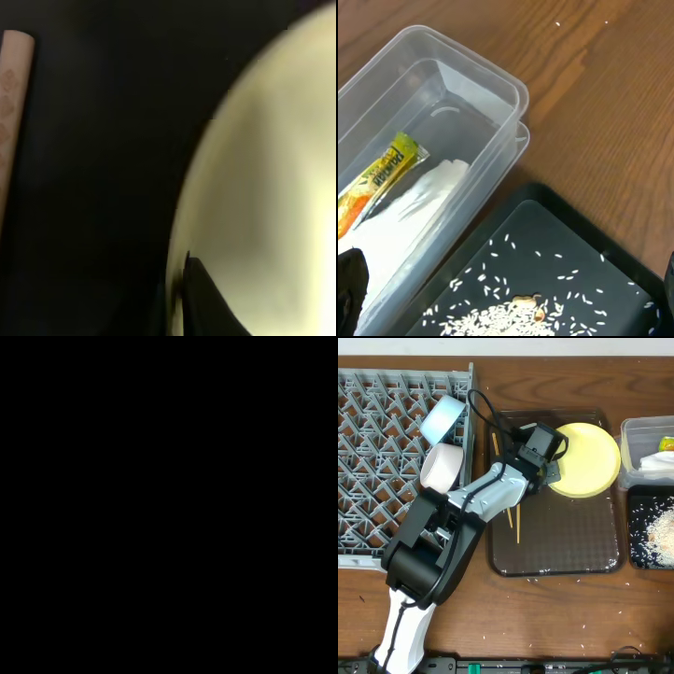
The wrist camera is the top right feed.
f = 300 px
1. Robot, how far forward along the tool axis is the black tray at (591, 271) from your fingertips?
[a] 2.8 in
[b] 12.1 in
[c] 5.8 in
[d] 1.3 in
c
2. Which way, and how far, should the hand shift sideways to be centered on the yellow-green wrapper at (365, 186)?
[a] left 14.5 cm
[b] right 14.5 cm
a
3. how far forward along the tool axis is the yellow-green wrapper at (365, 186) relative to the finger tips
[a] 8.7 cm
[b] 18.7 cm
b
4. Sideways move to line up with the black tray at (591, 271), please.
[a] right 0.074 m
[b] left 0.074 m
a
